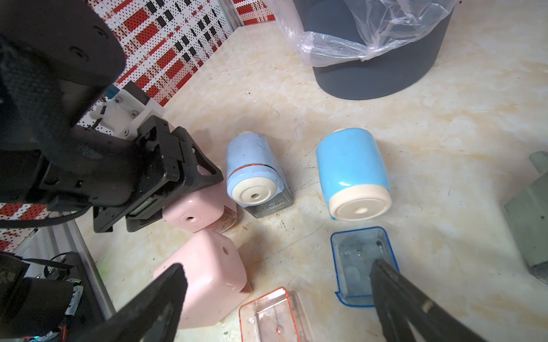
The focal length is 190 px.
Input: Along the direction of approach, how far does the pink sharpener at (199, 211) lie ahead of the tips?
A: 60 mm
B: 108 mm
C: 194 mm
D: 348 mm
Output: B
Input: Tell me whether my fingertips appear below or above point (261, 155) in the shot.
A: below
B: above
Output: A
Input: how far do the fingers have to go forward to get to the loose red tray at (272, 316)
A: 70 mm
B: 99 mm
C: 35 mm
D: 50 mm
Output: D
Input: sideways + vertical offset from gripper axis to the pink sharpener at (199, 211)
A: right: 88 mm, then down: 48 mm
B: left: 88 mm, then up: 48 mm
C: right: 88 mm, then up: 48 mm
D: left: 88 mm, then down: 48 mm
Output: D
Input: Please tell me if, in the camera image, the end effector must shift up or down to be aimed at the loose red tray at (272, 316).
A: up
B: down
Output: B
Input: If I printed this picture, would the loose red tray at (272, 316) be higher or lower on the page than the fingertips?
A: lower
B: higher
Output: A
